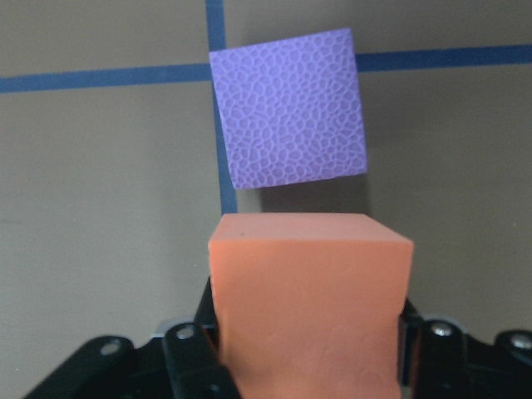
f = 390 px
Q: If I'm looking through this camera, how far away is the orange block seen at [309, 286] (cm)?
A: 11.7 centimeters
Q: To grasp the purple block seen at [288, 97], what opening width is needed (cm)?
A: 5.5 centimeters
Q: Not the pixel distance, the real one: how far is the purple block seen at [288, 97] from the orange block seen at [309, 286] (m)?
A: 0.074 meters
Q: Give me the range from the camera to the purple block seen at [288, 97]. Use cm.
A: 15.1 centimeters
